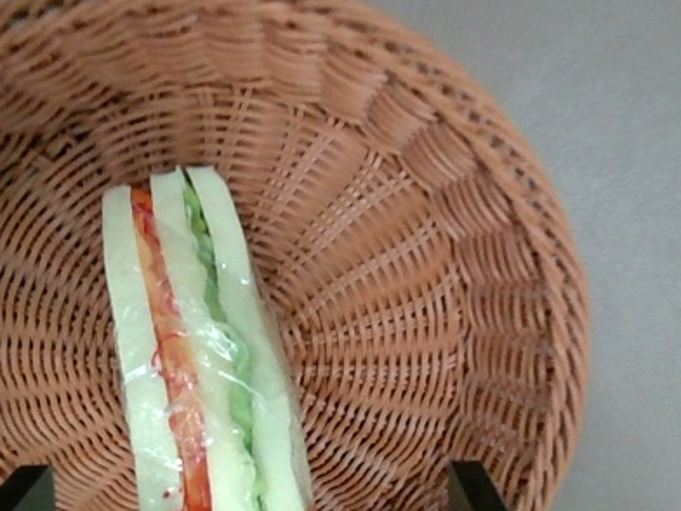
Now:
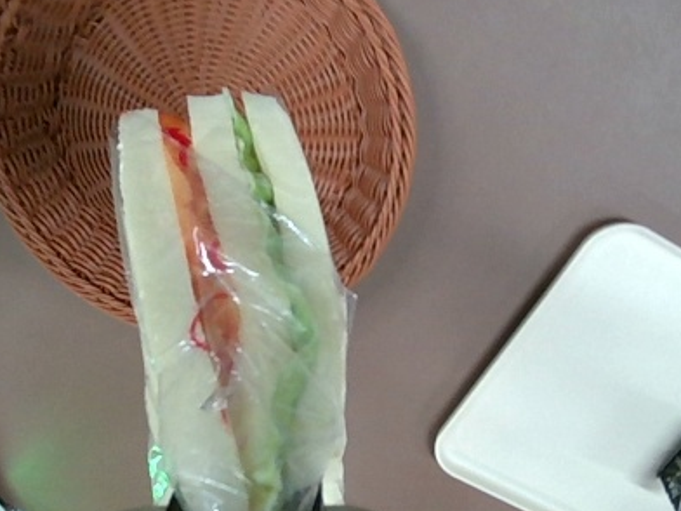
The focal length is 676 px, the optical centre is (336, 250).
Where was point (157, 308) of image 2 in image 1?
moved
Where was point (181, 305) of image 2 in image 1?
moved
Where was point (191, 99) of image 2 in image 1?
moved
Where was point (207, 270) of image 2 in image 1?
moved
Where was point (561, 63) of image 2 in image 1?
out of view
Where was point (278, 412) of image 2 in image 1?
moved
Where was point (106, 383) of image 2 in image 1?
out of view
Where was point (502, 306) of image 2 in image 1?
out of view
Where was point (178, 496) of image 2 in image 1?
on the gripper
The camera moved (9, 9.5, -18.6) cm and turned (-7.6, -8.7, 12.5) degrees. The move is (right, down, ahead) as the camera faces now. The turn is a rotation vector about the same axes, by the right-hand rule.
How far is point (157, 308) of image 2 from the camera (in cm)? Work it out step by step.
In image 1: it moved, so can't triangulate
Depth: about 13.6 cm
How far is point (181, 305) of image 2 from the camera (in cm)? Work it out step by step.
In image 1: it moved, so can't triangulate
Depth: about 13.6 cm
